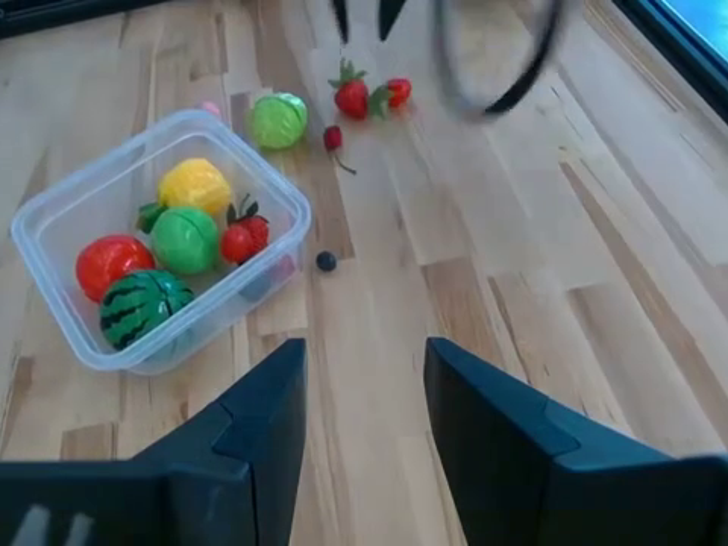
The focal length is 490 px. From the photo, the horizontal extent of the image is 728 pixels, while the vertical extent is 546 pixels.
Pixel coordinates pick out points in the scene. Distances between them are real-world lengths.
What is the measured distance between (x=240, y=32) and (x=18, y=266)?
1.202 feet

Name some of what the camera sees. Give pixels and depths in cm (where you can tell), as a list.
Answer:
- striped watermelon ball [138, 301]: 30.7 cm
- clear tupperware [158, 249]

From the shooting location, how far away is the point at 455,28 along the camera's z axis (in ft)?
1.802

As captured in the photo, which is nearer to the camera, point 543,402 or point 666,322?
point 543,402

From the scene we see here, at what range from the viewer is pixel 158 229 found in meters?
0.350

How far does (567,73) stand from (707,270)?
0.234 m

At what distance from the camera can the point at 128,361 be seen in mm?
285

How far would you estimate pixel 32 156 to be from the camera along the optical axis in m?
0.482

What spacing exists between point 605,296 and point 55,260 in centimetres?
41.2

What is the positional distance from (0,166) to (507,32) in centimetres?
55.1

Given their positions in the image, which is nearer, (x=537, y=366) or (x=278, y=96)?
(x=537, y=366)

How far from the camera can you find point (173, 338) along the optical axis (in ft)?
0.976

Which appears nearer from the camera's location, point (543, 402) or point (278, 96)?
point (543, 402)

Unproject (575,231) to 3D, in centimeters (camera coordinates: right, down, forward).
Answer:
(16.0, -3.2, 38.9)

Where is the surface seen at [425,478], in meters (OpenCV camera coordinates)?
(0.036, 0.123, 0.296)

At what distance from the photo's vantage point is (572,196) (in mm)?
408

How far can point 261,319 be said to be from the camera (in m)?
0.361

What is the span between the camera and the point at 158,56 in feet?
1.857
